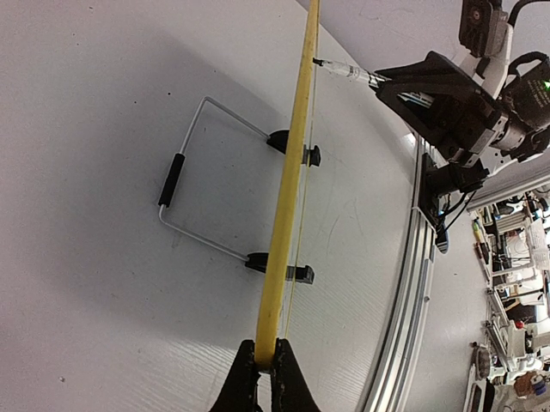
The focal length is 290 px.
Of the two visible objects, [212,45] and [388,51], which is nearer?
[212,45]

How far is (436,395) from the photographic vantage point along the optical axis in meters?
0.405

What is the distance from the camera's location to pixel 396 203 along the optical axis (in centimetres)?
50.8

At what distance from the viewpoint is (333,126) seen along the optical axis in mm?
465

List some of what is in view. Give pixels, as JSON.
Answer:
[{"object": "bent wire stand", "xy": [172, 180]}]

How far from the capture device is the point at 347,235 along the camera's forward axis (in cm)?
39.4

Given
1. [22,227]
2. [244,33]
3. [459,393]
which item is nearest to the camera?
[22,227]

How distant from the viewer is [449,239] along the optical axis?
1.997 feet

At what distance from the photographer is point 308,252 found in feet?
1.118

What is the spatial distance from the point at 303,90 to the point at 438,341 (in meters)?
0.558

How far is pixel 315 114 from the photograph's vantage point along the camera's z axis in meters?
0.446

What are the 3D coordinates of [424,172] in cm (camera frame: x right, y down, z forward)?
(36.3, -6.4, 60.8)

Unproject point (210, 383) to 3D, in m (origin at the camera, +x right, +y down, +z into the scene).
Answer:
(-0.051, 0.163, 0.224)

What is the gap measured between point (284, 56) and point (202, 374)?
473mm

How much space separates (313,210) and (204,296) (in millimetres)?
179

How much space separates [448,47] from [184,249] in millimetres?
688

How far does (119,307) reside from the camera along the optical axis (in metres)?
0.205

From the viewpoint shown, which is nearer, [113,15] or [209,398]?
[209,398]
